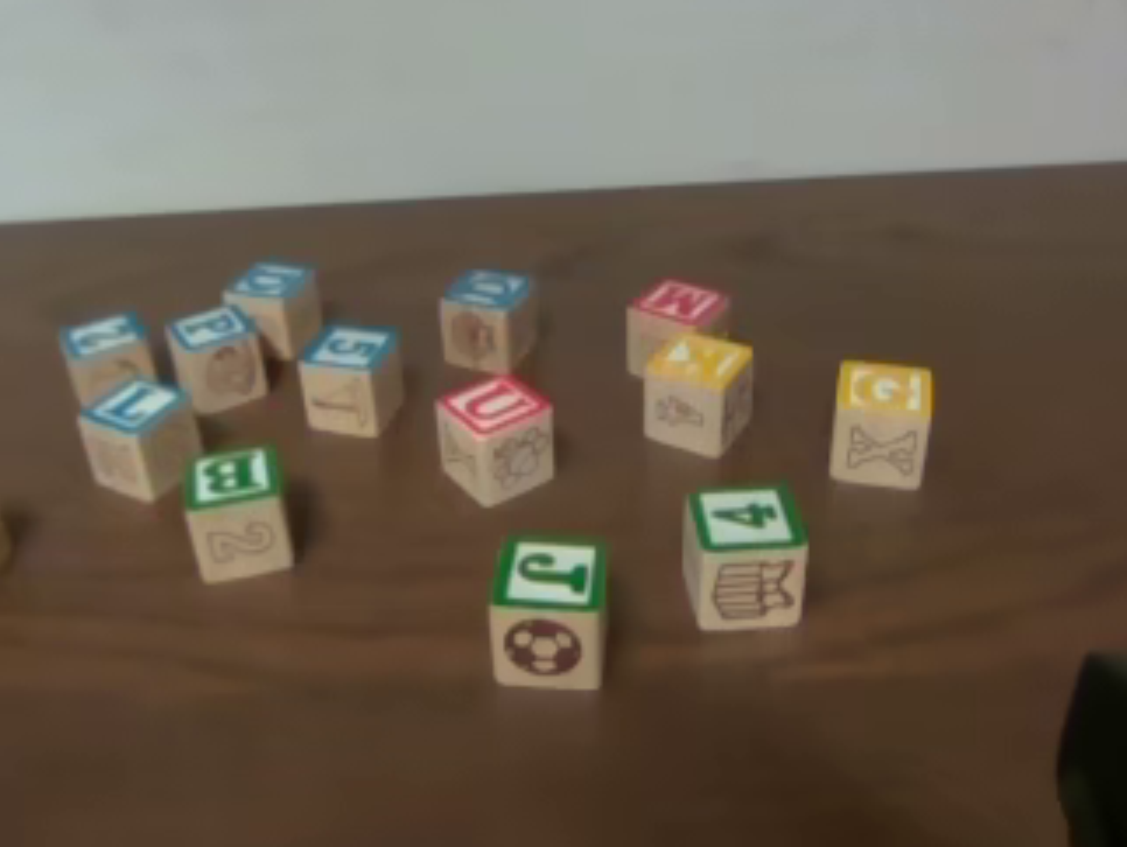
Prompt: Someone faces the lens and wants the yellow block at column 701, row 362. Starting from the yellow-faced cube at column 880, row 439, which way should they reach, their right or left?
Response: Right.

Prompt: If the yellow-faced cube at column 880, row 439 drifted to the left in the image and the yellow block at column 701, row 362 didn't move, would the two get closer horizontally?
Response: Yes.

